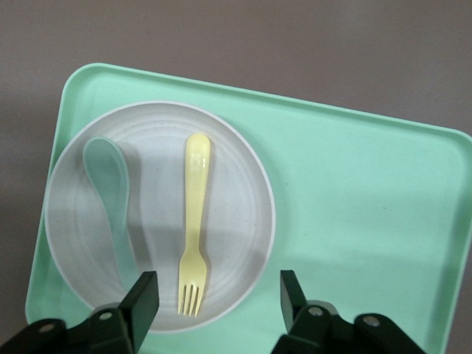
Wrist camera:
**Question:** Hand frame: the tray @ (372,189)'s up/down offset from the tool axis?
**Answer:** Moving 0.038m up aligns it.

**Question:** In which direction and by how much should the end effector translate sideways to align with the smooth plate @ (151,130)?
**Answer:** About 0.066m left.

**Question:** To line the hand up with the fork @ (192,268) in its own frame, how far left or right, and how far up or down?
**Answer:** You'd move 0.029m left and 0.032m down.

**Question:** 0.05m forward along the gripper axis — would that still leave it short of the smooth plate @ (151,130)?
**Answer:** Yes.

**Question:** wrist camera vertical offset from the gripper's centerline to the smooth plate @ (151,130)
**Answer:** Estimate: 0.091m up.

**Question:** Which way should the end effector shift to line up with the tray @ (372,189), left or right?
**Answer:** Easy: right.

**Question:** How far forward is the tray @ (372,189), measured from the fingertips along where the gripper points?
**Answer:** Still 0.095m.

